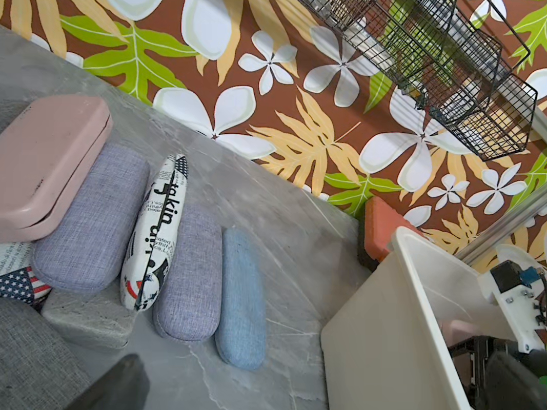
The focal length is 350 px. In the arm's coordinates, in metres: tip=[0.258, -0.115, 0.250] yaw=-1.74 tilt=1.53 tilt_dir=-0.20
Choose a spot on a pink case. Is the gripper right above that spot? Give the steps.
Pink case: at (6, 203)
Going straight down, the gripper lands: below the image
Gap right in the image ≈ -0.140 m
Gap up in the image ≈ 0.141 m
Image right, in the arm's axes = (cos(yaw), sin(yaw)) = (cos(-1.74), sin(-1.74)) = (-0.168, -0.986)
Image up, in the arm's axes = (-sin(yaw), cos(yaw)) = (0.986, -0.168)
Move = gap right · image right + gap up · image up = -0.140 · (-0.168, -0.986) + 0.141 · (0.986, -0.168) = (0.163, 0.114) m
New position = tip + move = (0.258, -0.115) + (0.163, 0.114) = (0.421, -0.001) m
Distance to move = √(0.163² + 0.114²) = 0.199 m
Lined up (within 0.02 m)? 0.199 ≥ 0.02, so no
